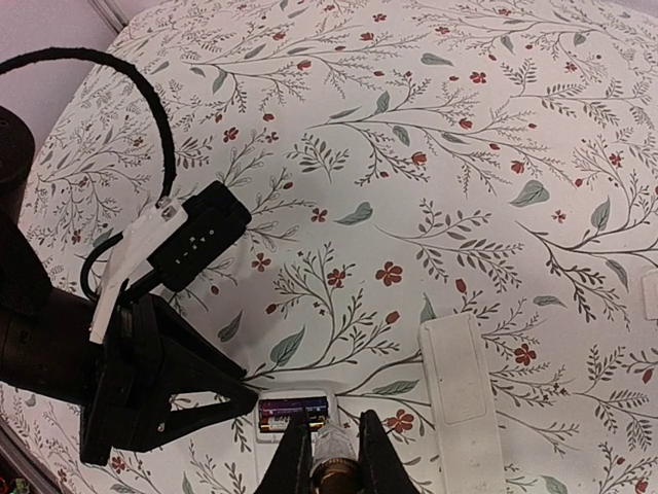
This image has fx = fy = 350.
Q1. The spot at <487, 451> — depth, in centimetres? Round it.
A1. 16 centimetres

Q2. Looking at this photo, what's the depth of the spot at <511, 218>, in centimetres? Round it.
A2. 22 centimetres

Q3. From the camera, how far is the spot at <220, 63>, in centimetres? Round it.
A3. 36 centimetres

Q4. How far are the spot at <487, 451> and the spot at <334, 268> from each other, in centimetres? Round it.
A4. 15 centimetres

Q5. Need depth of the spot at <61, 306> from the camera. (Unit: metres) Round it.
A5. 0.13 metres

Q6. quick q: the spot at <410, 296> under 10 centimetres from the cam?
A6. no

